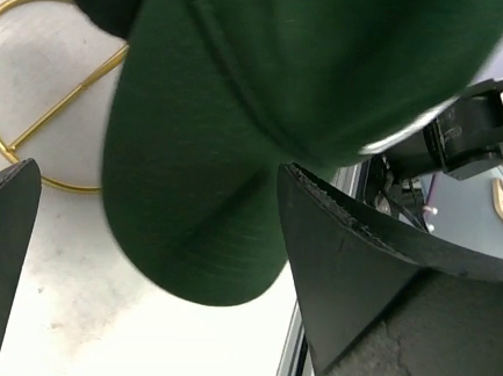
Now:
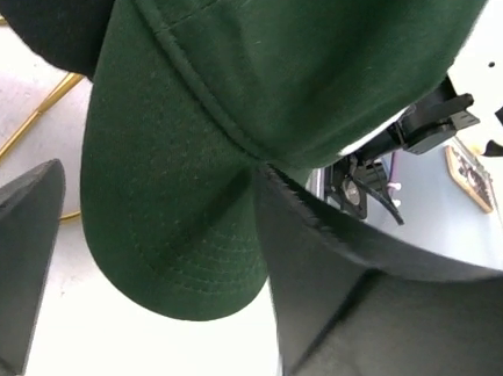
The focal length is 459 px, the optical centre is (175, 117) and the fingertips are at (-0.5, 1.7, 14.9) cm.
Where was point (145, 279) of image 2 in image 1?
[160, 258]
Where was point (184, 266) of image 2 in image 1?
[198, 249]
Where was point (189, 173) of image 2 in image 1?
[210, 147]
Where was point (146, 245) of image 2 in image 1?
[163, 223]
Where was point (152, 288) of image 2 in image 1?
[167, 268]
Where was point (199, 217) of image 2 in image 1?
[215, 197]
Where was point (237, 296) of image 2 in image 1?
[250, 285]
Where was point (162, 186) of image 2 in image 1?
[181, 155]
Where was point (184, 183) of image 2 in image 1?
[204, 157]
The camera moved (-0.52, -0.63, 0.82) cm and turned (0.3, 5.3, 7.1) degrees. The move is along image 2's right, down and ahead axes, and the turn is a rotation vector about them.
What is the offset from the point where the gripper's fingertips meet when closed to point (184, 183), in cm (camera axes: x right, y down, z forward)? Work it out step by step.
Same point in image 1: (204, 157)
Lens distortion: small
With the camera's turn undone = (204, 157) rotated by (-0.3, -5.3, -7.1) degrees = (166, 158)
Parallax in y = 158 - 183 = -25 px
Pixels from centre = 158 - 117 = 41 px
Depth = (focal length * move down - pixels from centre * move ahead) / parallax = (459 * (-0.63) - 41 * 0.82) / (-25) = (-289.17 - 33.62) / (-25) = -322.79 / (-25) = 12.9 cm
Right of the camera = (x - centre x) * depth / focal length = (184 - 175) * 12.9 / 459 = 0.3 cm
Down from the camera = (y - centre y) * depth / focal length = (183 - 117) * 12.9 / 459 = 1.9 cm
From the fingertips = (right, down, depth) - fingertips = (0.3, 1.9, 12.9) - (-0.5, 1.7, 14.9) = (0.8, 0.2, -2.0) cm
Would the fingertips close on that exact spot? maybe
